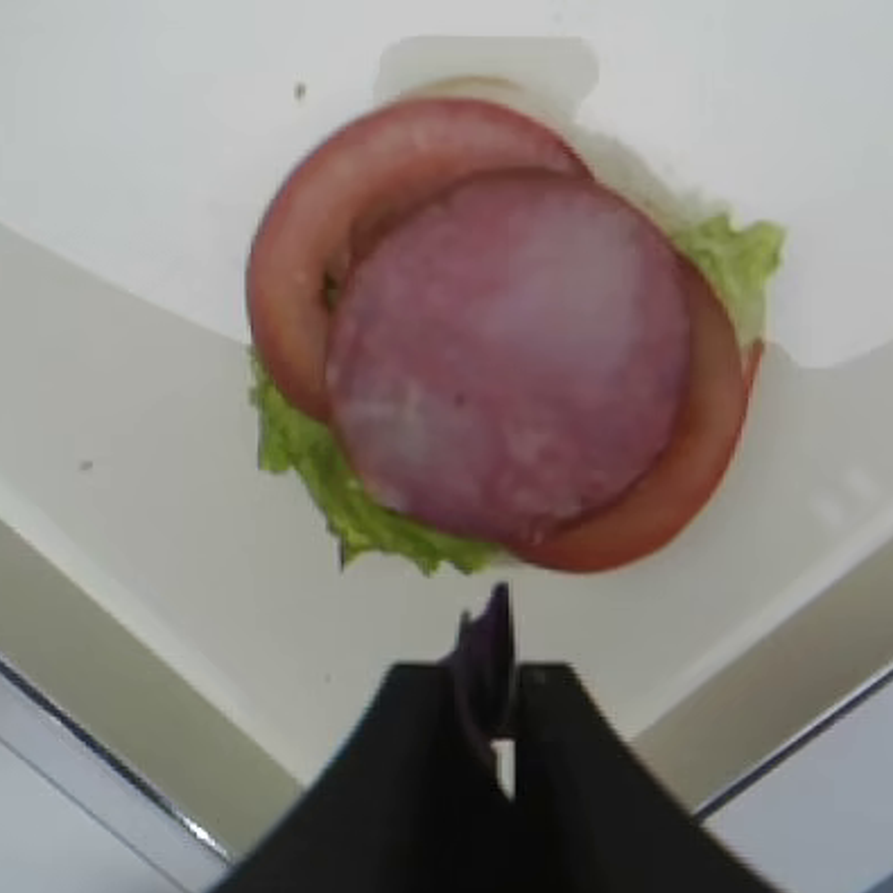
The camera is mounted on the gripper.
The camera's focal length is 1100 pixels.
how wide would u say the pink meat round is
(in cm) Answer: about 5.9 cm
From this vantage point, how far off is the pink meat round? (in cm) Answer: about 18.1 cm
